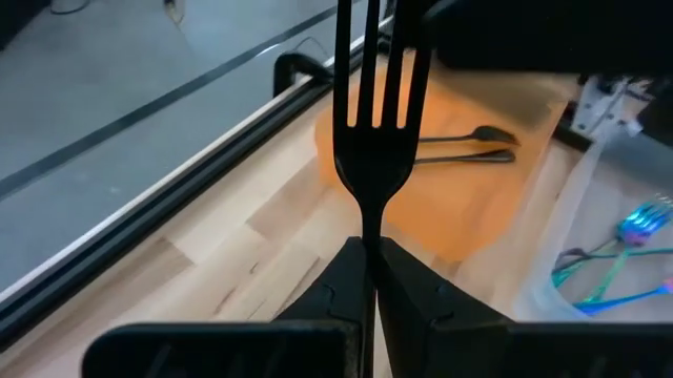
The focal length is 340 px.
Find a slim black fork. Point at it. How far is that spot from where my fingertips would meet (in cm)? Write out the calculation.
Where the fingertips would meet: pixel (371, 251), depth: about 11.0 cm
Slim black fork: pixel (374, 150), depth: about 9.8 cm
Ahead = object depth - fingertip depth = 9.8 - 11.0 = -1.2 cm
Right of the fingertips: about 0.0 cm
Down from the fingertips: about -3.1 cm
Straight-line distance = sqrt(ahead^2 + right^2 + down^2) = sqrt((-1.2)^2 + 0.0^2 + (-3.1)^2) = 3.3 cm
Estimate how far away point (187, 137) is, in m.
1.491
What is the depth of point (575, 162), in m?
0.416
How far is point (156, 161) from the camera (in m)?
1.390
